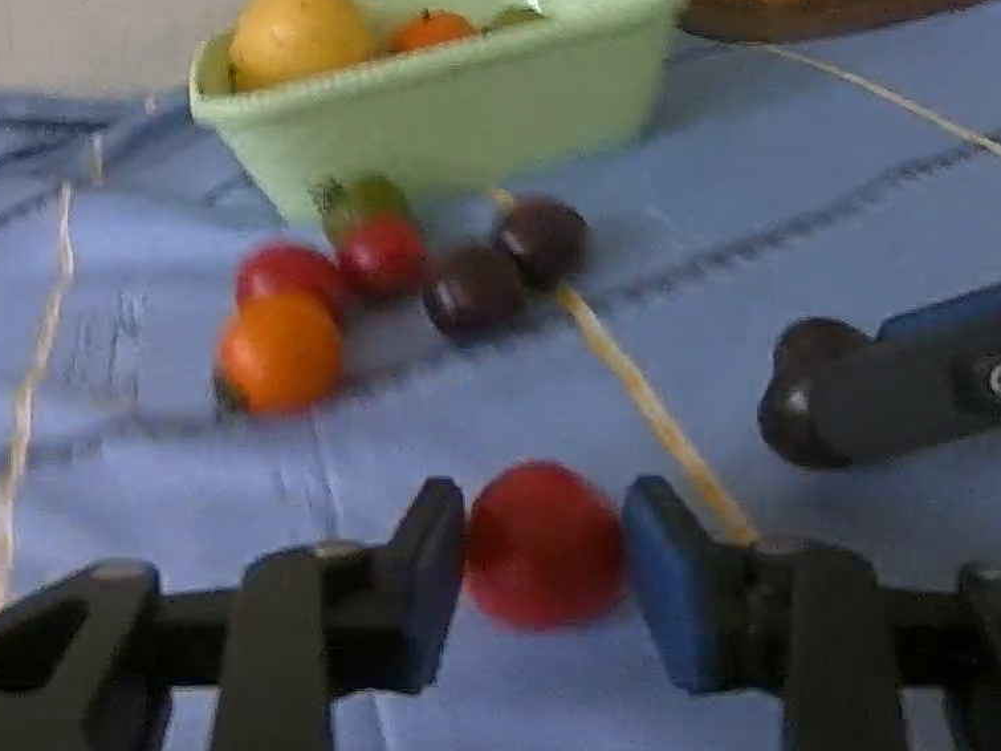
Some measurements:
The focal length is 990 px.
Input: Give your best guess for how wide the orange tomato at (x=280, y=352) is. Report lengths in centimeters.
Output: About 3.1 cm, judging by the image.
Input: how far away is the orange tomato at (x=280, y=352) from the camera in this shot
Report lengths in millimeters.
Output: It's about 231 mm away.
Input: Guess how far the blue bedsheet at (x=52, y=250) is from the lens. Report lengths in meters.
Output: I'd estimate 0.341 m.
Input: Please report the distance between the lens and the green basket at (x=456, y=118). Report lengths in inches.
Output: The camera is 12.3 in from the green basket at (x=456, y=118).
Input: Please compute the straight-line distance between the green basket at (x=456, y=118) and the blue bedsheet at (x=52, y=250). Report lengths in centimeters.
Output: My estimate is 16.7 cm.
